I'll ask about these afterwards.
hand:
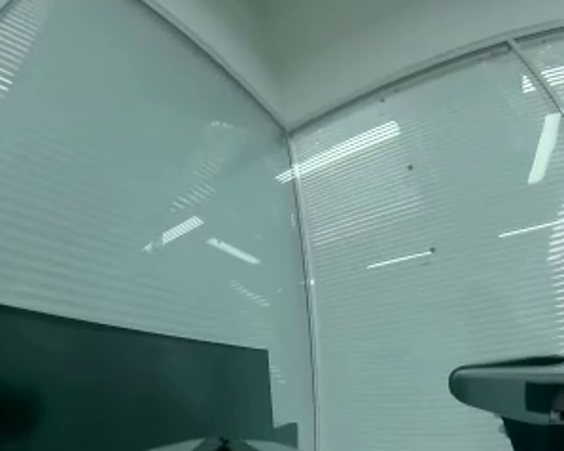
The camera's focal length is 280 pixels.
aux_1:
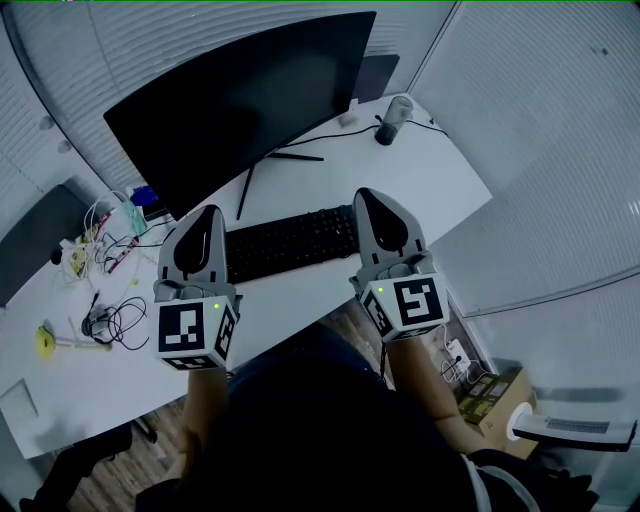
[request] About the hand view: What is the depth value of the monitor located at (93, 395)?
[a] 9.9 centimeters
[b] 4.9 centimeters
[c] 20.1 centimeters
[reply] c
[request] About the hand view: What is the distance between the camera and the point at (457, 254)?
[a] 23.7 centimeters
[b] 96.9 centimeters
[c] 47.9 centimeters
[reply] b
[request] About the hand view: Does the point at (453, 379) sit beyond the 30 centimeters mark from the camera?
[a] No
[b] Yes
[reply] a
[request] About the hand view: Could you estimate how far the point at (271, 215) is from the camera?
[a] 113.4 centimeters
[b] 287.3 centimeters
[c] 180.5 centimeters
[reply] a
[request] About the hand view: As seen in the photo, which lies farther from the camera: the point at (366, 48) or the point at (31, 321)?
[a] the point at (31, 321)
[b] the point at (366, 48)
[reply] b
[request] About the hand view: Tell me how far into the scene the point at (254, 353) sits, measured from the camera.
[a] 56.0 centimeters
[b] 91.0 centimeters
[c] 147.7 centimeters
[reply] a
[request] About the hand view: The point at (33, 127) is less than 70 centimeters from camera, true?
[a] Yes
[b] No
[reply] a
